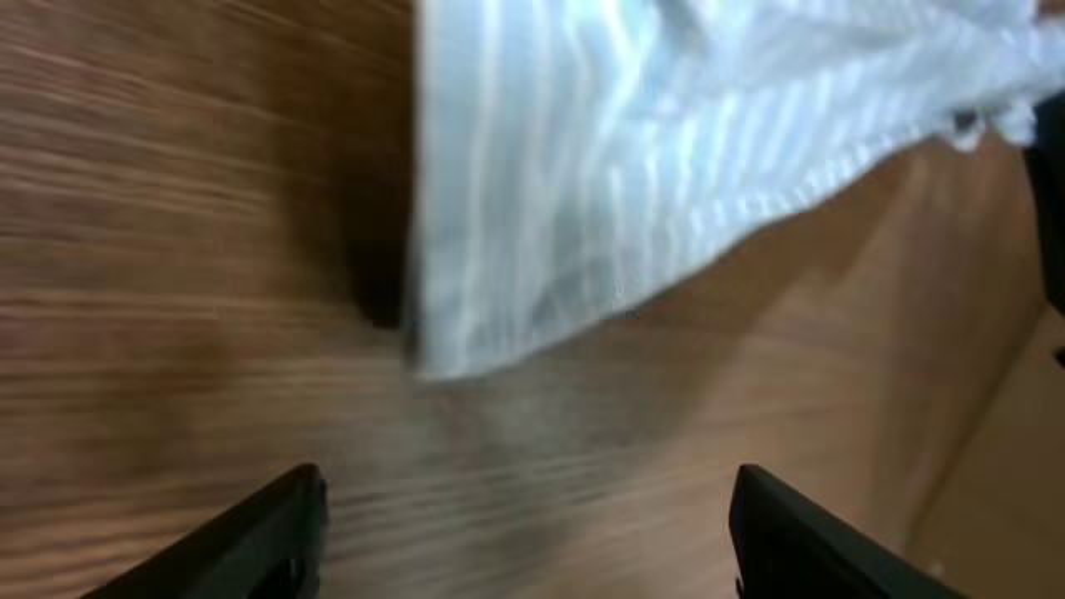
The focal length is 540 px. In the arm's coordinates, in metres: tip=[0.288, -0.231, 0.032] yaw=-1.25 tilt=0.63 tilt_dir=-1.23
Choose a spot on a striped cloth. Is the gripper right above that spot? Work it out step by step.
Striped cloth: at (641, 125)
Going straight down, the gripper lands at: (417, 375)
Error right in the image ~ 0.063 m
Error up in the image ~ 0.053 m
Image right, in the arm's axes = (cos(yaw), sin(yaw)) = (cos(-1.25), sin(-1.25)) = (0.315, -0.949)
Image up, in the arm's axes = (-sin(yaw), cos(yaw)) = (0.949, 0.315)
Move = error right * image right + error up * image up = 0.063 * (0.315, -0.949) + 0.053 * (0.949, 0.315) = (0.070, -0.043) m
New position = tip + move = (0.288, -0.231) + (0.070, -0.043) = (0.358, -0.274) m
Length of the move = sqrt(0.070**2 + (-0.043)**2) = 0.082 m
Lined up (within 0.02 m)? 0.082 >= 0.02, so no
